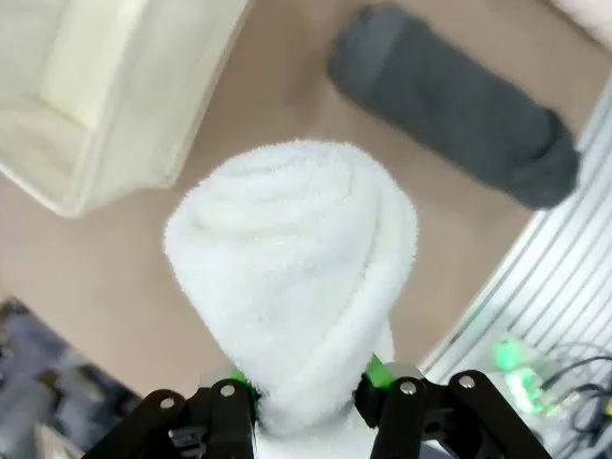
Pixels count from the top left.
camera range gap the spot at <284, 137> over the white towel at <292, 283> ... 24.2 cm
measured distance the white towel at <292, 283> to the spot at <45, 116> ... 40.7 cm
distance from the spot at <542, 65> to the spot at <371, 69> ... 16.9 cm
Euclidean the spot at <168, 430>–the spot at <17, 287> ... 56.8 cm
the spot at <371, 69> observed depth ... 24.9 cm
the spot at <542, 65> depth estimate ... 27.7 cm
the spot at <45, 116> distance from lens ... 35.4 cm
